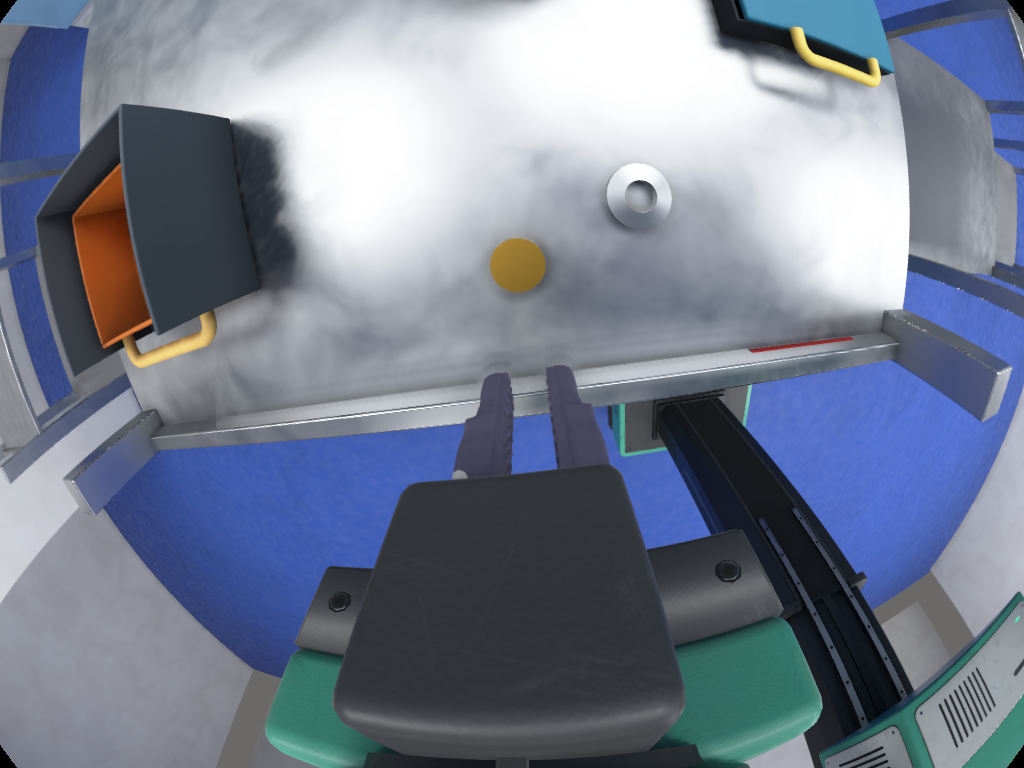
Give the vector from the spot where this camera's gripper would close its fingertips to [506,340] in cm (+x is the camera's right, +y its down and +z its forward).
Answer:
(-1.1, -2.6, 4.4)

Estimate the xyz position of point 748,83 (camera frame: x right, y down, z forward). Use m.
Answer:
(0.137, -0.174, 0.138)

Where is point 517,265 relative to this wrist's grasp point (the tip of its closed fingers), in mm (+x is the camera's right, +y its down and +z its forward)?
(-5, -60, 15)

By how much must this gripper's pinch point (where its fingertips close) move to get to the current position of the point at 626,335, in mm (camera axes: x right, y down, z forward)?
(58, -29, 41)

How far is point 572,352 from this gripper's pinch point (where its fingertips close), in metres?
0.057

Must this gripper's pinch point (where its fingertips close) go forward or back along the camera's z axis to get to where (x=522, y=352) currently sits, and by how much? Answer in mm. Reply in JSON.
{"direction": "forward", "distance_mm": 47}

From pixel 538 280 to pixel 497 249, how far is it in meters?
0.026

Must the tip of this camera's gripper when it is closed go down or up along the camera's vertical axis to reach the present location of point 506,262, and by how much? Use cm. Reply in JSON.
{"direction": "up", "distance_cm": 6.2}

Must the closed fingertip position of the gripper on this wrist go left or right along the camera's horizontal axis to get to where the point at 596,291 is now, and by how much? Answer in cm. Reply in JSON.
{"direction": "right", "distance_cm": 3.9}

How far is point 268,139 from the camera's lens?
158 mm

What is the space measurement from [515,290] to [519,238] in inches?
1.06

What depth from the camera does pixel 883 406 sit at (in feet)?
3.911

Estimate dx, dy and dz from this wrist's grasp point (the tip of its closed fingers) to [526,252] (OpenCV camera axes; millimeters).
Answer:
(-1, -66, 12)

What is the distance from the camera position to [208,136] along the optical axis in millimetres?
134

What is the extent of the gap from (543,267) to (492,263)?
2.6 cm

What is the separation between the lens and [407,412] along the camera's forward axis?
208 mm

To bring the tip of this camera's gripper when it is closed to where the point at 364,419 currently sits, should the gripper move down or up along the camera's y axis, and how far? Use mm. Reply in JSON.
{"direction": "down", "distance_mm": 20}

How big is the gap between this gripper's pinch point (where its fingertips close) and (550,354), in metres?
0.053

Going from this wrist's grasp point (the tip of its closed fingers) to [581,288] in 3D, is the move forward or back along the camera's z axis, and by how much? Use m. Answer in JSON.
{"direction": "forward", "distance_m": 0.030}

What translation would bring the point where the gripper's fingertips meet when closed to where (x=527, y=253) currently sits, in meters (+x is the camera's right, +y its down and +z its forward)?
(0.000, -0.066, 0.012)
